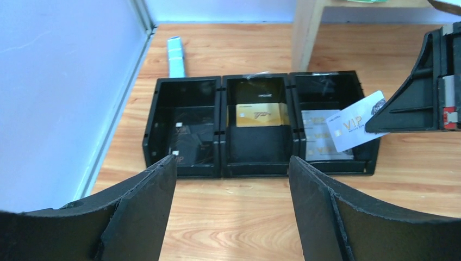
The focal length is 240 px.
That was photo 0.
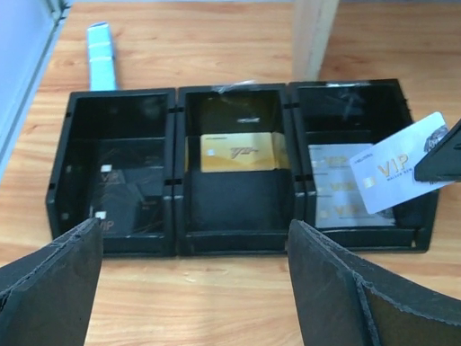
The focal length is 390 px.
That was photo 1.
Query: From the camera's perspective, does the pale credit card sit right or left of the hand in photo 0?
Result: right
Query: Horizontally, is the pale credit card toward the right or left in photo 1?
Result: right
